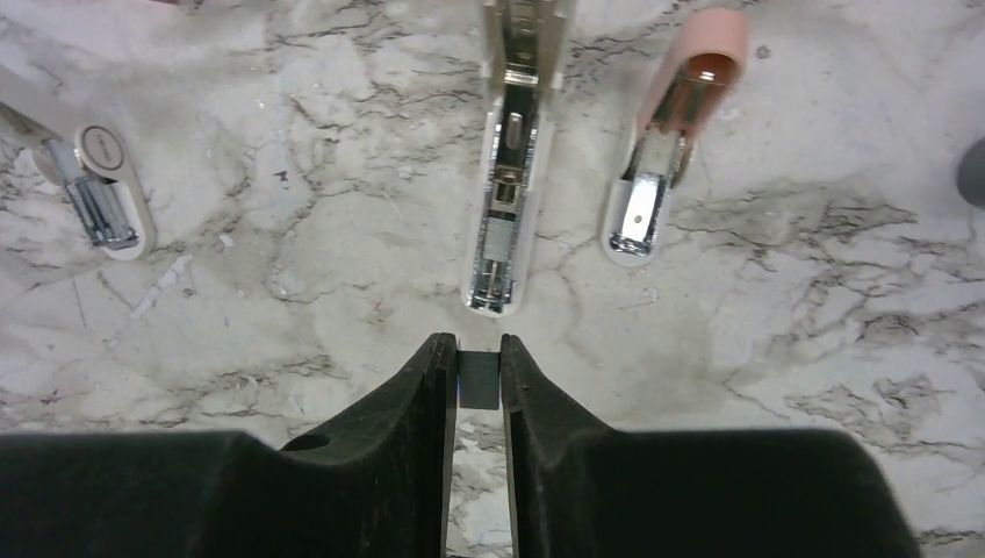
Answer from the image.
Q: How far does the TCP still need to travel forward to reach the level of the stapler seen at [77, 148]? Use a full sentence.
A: Counting only the direction the gripper points, the stapler seen at [77, 148] is ahead of the jaw tips by 10.9 centimetres.
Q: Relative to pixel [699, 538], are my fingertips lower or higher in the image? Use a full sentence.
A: In the image, the fingertips appear higher than pixel [699, 538].
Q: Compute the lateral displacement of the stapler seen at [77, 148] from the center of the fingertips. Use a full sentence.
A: Seen from the wrist camera, the stapler seen at [77, 148] is offset from the fingertips by 18.3 centimetres to the left.
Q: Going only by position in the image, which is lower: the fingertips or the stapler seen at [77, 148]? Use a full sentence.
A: The fingertips are lower in the image.
